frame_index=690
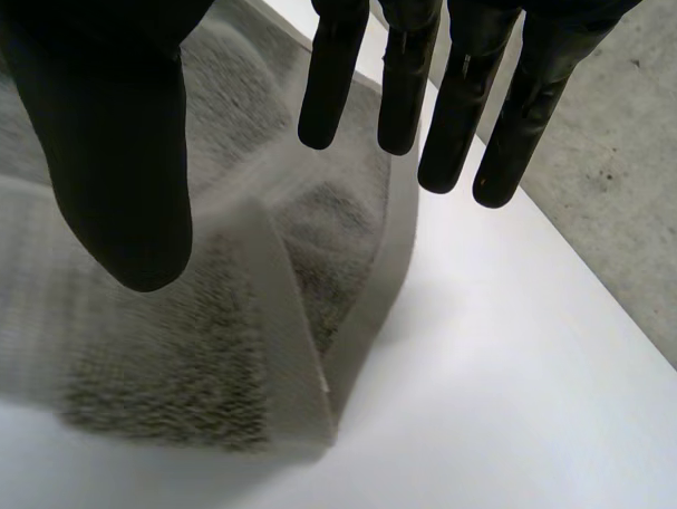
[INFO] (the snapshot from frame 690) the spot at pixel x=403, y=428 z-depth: 200 mm
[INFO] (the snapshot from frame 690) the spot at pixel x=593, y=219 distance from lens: 494 mm
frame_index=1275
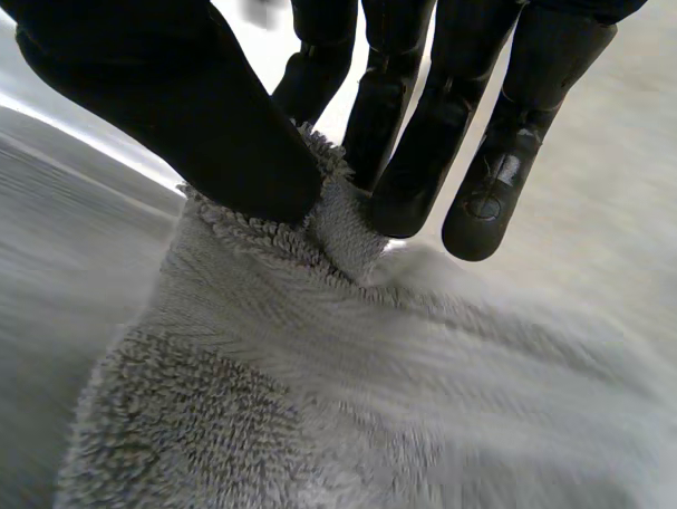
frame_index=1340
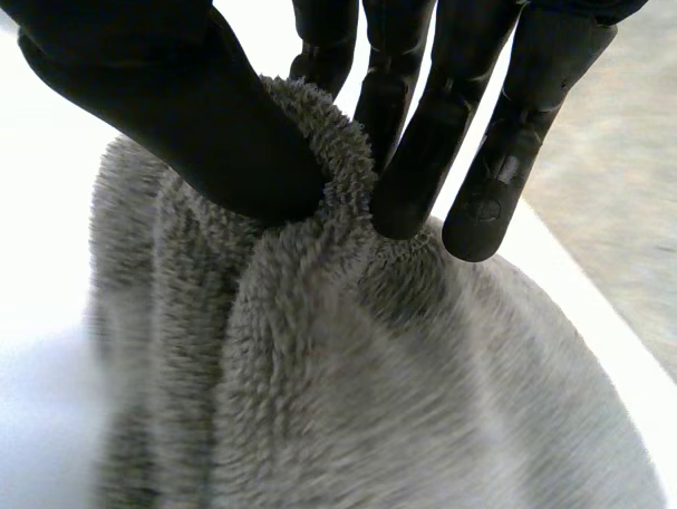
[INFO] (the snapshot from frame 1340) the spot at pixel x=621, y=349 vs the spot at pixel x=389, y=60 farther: the spot at pixel x=621, y=349
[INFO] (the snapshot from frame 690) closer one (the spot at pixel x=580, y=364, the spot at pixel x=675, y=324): the spot at pixel x=580, y=364
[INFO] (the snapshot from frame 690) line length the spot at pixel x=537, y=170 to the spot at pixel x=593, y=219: 86 mm
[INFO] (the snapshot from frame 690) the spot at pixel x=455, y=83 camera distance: 124 mm
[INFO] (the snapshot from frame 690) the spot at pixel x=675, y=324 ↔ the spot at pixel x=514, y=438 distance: 338 mm
